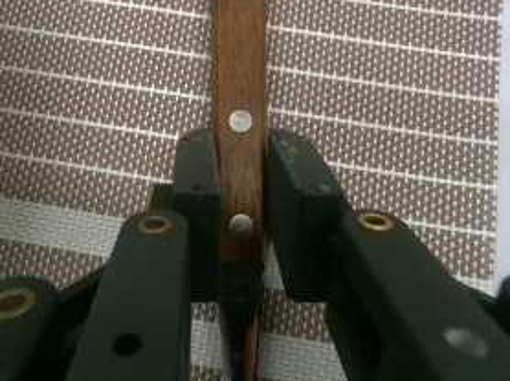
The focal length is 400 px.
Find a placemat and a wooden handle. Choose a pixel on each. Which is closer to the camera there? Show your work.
Placemat: pixel (384, 30), depth ≈ 11.9 cm
Wooden handle: pixel (246, 57), depth ≈ 9.5 cm
Comparison: 9.5 < 11.9
Closer to the camera: wooden handle
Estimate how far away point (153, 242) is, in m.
0.065
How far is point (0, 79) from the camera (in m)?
0.118
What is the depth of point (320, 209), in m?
0.075
